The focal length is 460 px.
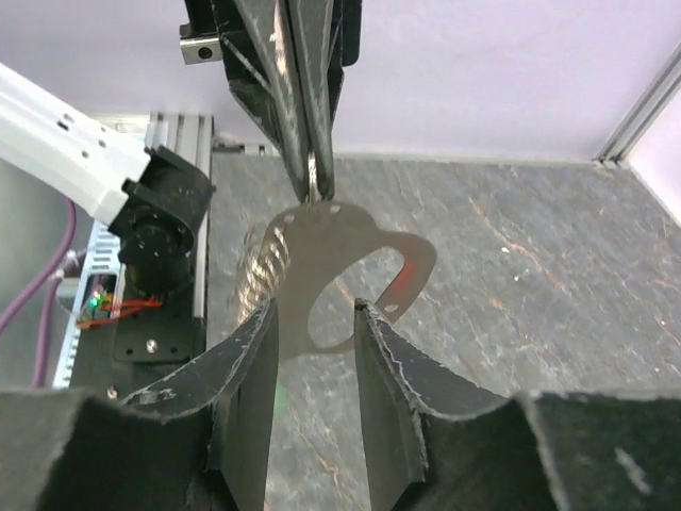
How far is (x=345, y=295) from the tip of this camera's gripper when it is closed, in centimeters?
36.6

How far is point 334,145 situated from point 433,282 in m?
0.333

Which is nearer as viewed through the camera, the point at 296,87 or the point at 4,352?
the point at 296,87

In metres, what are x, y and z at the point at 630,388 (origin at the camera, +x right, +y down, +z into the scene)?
(0.313, 0.143, 0.506)

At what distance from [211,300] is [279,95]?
1.202 ft

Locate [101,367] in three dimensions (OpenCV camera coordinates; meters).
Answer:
(-0.217, 0.102, 0.406)

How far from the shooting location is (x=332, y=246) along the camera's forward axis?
177mm

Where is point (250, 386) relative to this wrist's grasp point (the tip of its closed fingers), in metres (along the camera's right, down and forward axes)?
(-0.010, 0.009, -0.057)

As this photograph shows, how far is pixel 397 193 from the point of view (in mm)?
653

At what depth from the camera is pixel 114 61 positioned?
1.981 feet

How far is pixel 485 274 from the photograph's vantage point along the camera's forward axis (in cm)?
58.0

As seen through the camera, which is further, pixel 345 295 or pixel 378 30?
pixel 378 30

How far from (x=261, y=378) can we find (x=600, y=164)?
0.855 m

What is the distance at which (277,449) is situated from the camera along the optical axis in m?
0.396

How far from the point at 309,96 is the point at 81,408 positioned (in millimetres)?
135

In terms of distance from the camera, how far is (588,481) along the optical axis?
0.102 feet

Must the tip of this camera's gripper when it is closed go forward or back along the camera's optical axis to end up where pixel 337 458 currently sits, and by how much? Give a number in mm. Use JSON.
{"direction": "forward", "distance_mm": 252}

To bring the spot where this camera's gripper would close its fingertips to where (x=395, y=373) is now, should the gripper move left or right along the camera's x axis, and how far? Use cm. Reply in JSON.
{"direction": "right", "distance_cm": 1.8}

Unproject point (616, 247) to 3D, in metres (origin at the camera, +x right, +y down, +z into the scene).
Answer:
(0.387, -0.011, 0.659)

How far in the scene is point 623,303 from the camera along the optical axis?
1.935ft

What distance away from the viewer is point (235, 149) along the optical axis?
2.180 feet

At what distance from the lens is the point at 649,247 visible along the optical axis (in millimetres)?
673

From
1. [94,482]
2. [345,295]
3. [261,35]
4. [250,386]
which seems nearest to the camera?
[94,482]

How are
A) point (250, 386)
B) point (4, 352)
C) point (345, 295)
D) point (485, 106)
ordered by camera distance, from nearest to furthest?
point (250, 386) < point (4, 352) < point (345, 295) < point (485, 106)

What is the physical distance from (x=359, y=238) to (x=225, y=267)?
363 millimetres

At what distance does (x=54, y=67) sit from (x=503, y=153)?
0.725 m

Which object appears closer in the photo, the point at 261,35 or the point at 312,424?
the point at 261,35
